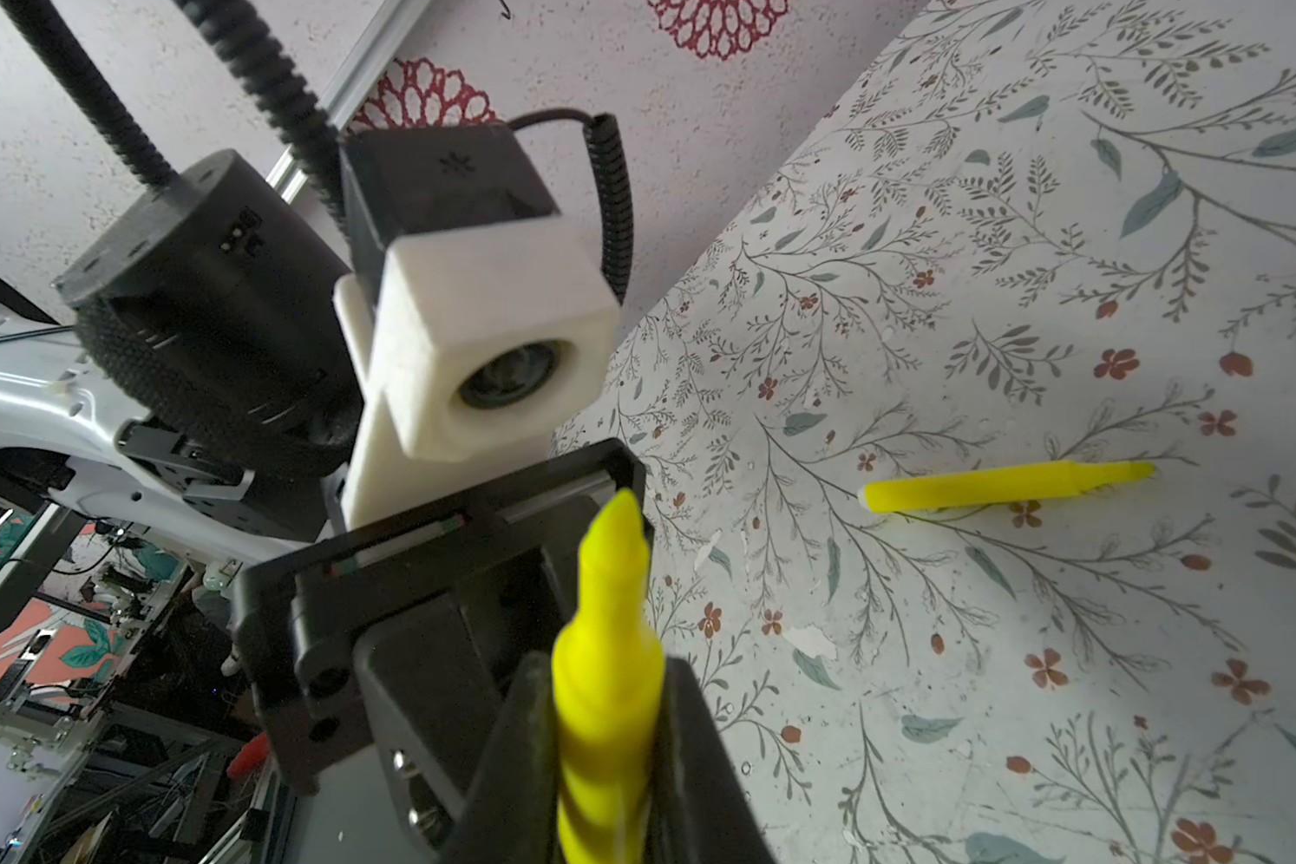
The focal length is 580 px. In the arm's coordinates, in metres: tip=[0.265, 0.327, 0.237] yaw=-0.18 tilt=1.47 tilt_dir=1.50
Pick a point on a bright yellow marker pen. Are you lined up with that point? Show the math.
Bright yellow marker pen: pixel (610, 657)
Spot straight below the gripper: below the picture
Offset right in the picture: about 0.021 m
Offset up in the picture: about -0.011 m (measured parallel to the ground, though from here the point appears above the landing spot)
Picture right, in the arm's axes = (cos(yaw), sin(yaw)) = (cos(-0.18), sin(-0.18)) = (0.984, -0.179)
Picture up, in the arm's axes = (-sin(yaw), cos(yaw)) = (0.179, 0.984)
Move = offset right * picture right + offset up * picture up = 0.021 * (0.984, -0.179) + (-0.011) * (0.179, 0.984) = (0.019, -0.015) m
New position = tip + move = (0.265, 0.327) + (0.019, -0.015) = (0.284, 0.312) m
Length of the move = sqrt(0.019^2 + (-0.015)^2) = 0.024 m
Lined up (within 0.02 m)? 0.024 >= 0.02, so no
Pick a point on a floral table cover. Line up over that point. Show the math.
Floral table cover: pixel (1096, 241)
Spot straight below the gripper: below the picture
Offset right in the picture: about 0.162 m
Offset up in the picture: about 0.246 m
Picture right, in the arm's axes = (cos(yaw), sin(yaw)) = (cos(-0.18), sin(-0.18)) = (0.984, -0.179)
Picture up, in the arm's axes = (-sin(yaw), cos(yaw)) = (0.179, 0.984)
Move = offset right * picture right + offset up * picture up = 0.162 * (0.984, -0.179) + 0.246 * (0.179, 0.984) = (0.203, 0.213) m
New position = tip + move = (0.265, 0.327) + (0.203, 0.213) = (0.468, 0.540) m
Length of the move = sqrt(0.203^2 + 0.213^2) = 0.294 m
Lined up before moving (within 0.02 m)? 0.294 >= 0.02, so no
